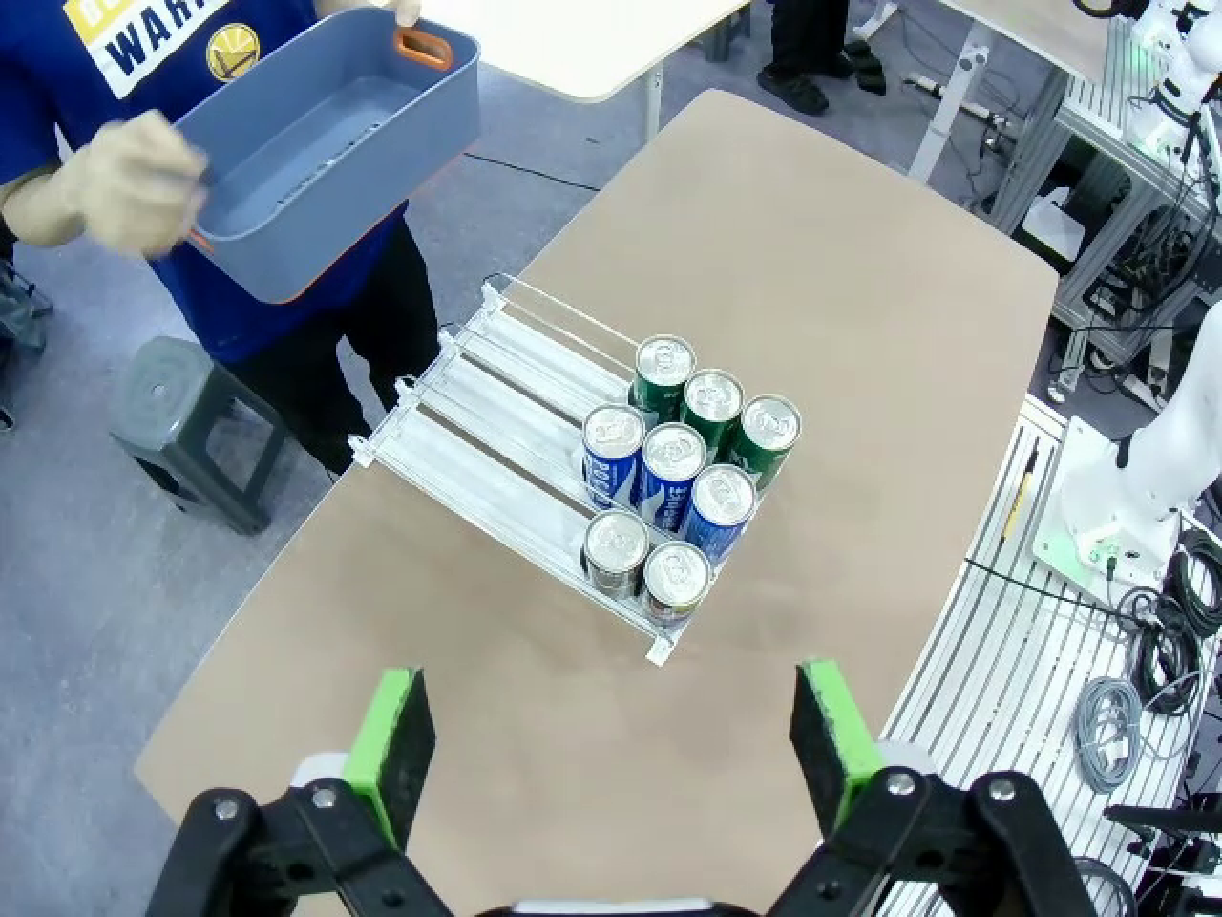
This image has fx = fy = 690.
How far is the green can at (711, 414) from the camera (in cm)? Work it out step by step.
Physical size ≈ 4.6 cm
Opposite edges: (684, 401), (734, 426)
Size in pixels = sqrt((734 - 684)^2 + (426 - 401)^2) = 56 px
Depth = focal length * physical size / size in pixels = 690 * 4.6 / 56 = 56.7 cm
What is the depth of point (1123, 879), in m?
0.589
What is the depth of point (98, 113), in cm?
42.2
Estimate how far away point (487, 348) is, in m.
0.742
